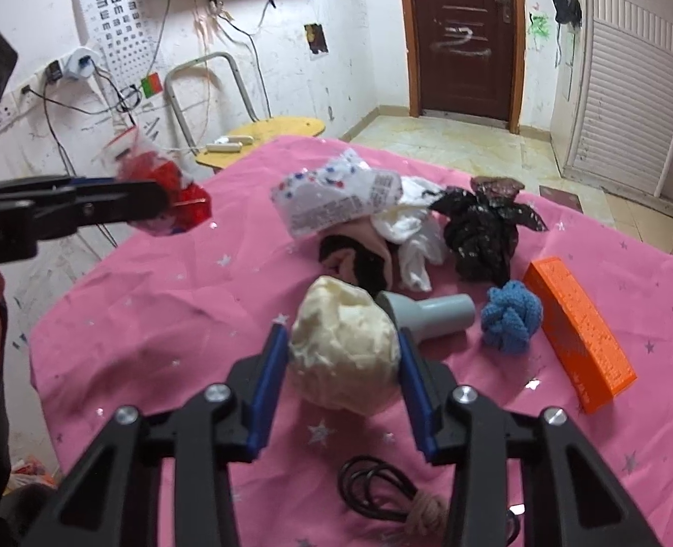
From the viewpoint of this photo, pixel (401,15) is 168.9 cm away.
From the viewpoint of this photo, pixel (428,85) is 207.2 cm away.
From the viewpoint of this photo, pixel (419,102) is 219.5 cm away.
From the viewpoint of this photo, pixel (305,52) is 136.1 cm away.
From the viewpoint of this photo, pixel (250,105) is 105.5 cm away.
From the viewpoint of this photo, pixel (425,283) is 17.0 cm away.
